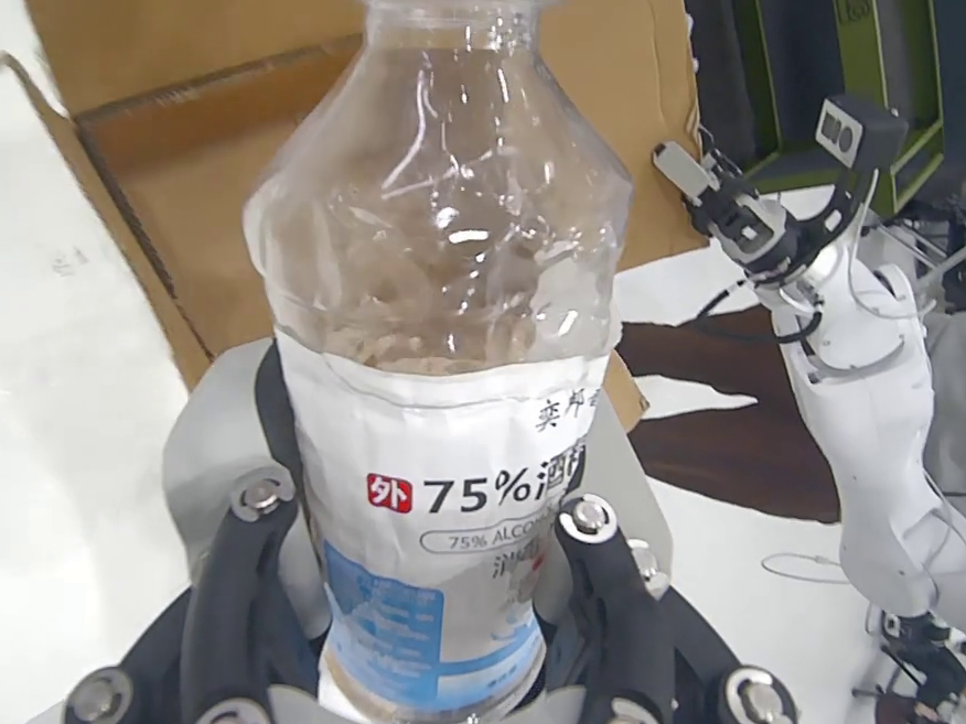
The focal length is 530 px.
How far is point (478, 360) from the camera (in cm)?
7.6
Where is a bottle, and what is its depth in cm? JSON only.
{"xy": [435, 233], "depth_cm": 7.2}
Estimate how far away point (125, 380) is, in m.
0.423
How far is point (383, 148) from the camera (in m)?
0.074
